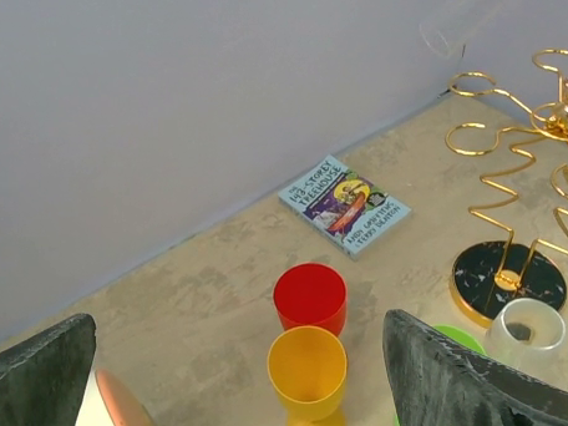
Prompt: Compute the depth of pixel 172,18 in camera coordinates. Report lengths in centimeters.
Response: The camera is 64.8 centimeters from pixel 172,18.

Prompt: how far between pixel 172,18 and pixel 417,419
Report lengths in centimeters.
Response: approx 64.1 centimeters

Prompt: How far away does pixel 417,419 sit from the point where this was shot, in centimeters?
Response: I'd estimate 11.6 centimeters.

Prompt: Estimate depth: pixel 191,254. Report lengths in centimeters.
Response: Looks like 82.5 centimeters.

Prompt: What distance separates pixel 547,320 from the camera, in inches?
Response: Somewhere near 19.2 inches.

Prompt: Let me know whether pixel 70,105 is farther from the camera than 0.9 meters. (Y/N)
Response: N

